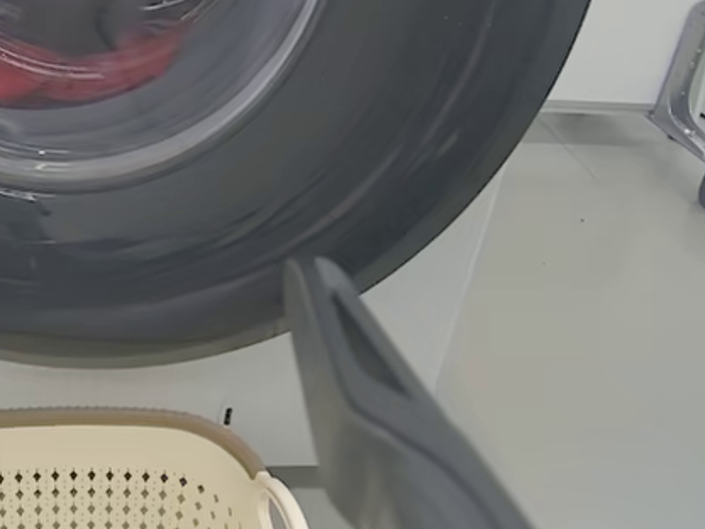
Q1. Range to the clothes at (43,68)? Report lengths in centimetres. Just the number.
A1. 45.4

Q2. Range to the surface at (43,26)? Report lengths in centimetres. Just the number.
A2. 44.9

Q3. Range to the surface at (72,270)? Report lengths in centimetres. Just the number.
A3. 43.8

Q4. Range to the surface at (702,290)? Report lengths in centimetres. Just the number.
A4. 103.4

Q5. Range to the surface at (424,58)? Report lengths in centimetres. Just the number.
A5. 40.9

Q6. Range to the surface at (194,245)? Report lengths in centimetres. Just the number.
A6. 45.0

